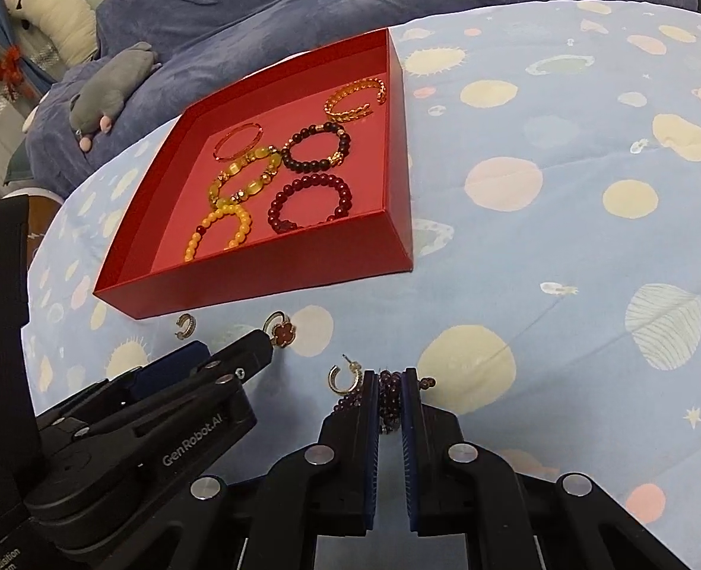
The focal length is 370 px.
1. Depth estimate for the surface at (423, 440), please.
8.0 cm, roughly.
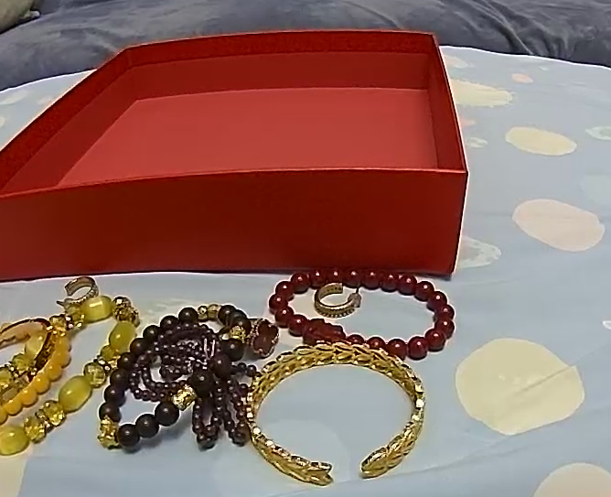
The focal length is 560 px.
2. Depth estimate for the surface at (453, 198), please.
21.3 cm, roughly.
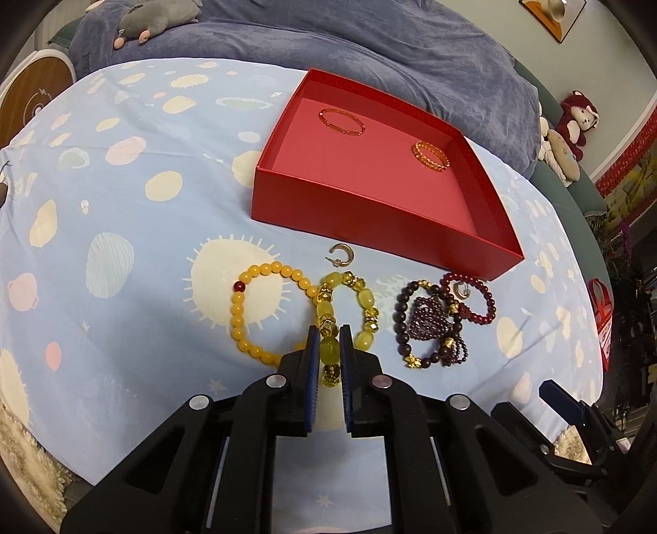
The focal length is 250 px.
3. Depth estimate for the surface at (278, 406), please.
7.1 cm, roughly.
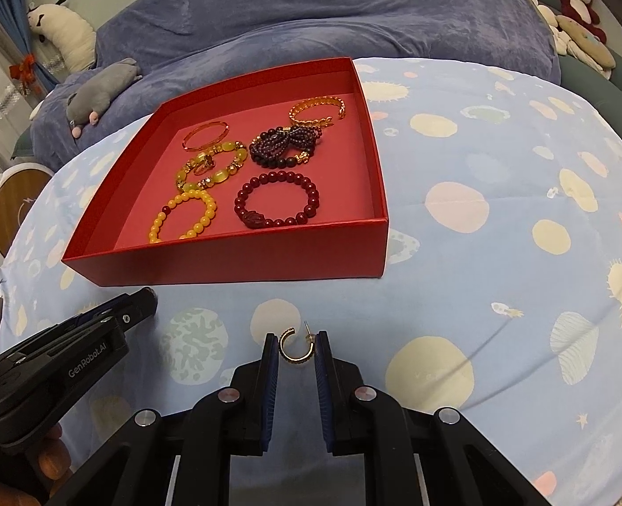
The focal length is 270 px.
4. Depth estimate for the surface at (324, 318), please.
14.5 cm, roughly.
